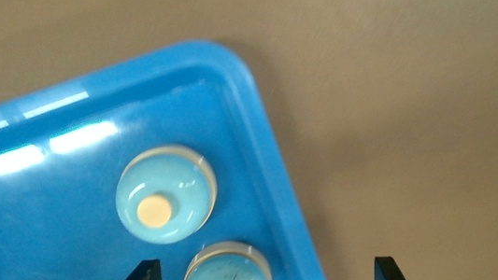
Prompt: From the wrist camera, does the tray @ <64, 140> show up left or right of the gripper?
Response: For alignment with the tray @ <64, 140>, the direction of travel is left.

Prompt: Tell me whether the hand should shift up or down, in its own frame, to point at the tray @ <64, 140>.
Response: To aim directly at the tray @ <64, 140>, the end effector must shift, in its own frame, up.

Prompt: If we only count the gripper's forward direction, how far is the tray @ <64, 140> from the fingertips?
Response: The forward distance from the fingertips along the tool axis to the tray @ <64, 140> is 88 millimeters.

